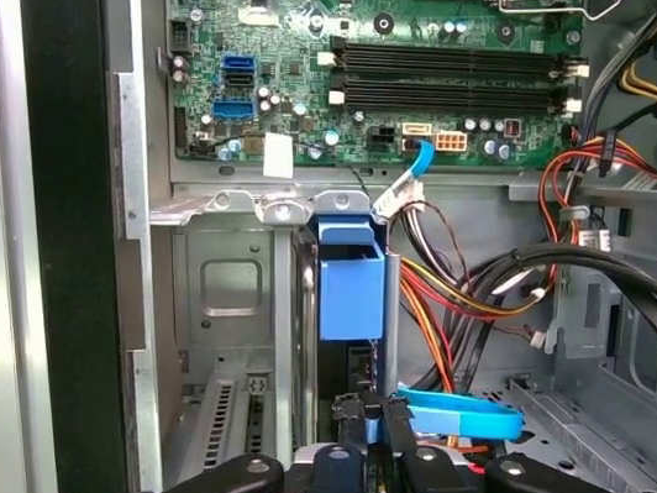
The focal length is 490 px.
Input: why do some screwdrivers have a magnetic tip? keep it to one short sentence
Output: the magnet holds steel screws on the tip so they don't drop while you're placing or removing them.
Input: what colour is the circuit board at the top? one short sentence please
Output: the circuit board is green.
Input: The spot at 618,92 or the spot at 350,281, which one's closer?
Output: Pretty sure it's the spot at 350,281.
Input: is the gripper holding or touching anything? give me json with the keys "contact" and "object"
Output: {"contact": "unclear", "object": "the black jaws are right by a bright blue plastic piece, but it's hard to tell if they're gripping it"}
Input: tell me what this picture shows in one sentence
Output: it shows the inside of an open computer case with a circuit board at the top, bundles of coloured cables on the right, blue plastic parts in the middle and a black gripper reaching in from the bottom.
